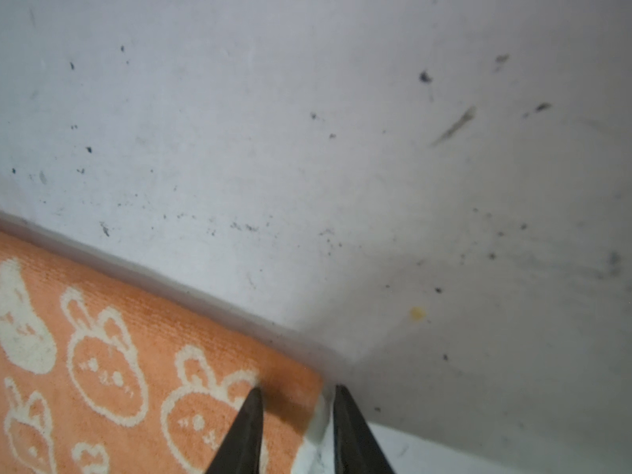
Measured from the camera, point (394, 244) is 8 centimetres away.
The distance from the camera to point (567, 432) is 8 centimetres.
The estimated distance from point (567, 432) to point (399, 170) is 8 centimetres.
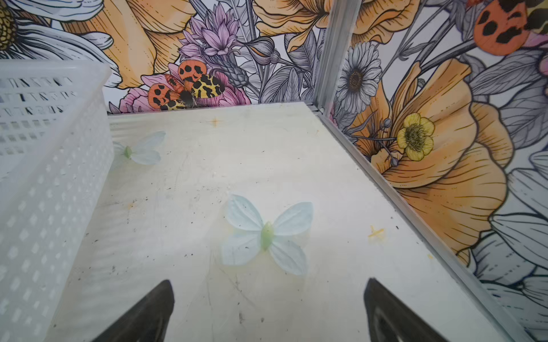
Measured from the camera, point (233, 303) is 16 centimetres away.
The distance from the camera to point (303, 79) is 45 centimetres.
The estimated distance from point (443, 37) to point (233, 303) is 36 centimetres.
